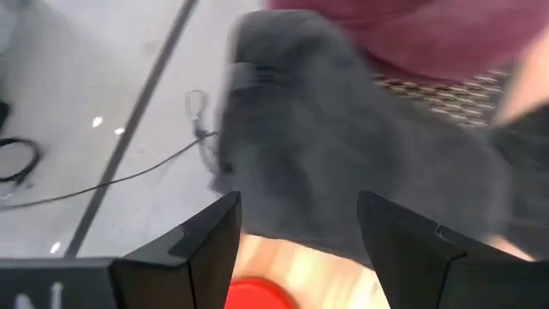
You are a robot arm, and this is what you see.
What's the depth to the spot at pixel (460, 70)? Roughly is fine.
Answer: roughly 21 cm
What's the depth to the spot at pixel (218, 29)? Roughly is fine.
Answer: roughly 147 cm
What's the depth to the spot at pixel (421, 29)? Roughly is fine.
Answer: roughly 19 cm
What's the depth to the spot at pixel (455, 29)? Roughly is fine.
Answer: roughly 19 cm
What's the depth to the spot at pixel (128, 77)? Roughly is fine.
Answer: roughly 155 cm
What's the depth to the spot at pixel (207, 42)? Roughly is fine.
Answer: roughly 148 cm
